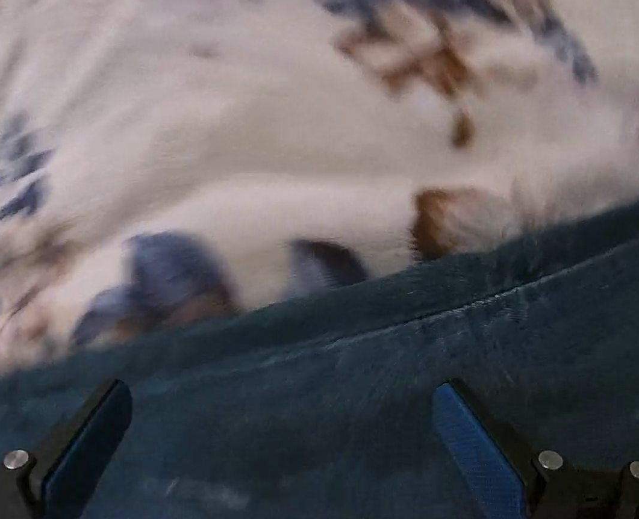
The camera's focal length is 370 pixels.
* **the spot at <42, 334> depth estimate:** 15.1 centimetres.
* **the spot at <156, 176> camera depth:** 14.6 centimetres.
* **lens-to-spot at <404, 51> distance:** 13.6 centimetres.
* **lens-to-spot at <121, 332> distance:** 14.7 centimetres.
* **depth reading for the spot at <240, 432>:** 14.3 centimetres.
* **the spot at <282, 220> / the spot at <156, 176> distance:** 6.0 centimetres.
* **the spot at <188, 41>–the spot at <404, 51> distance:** 9.9 centimetres.
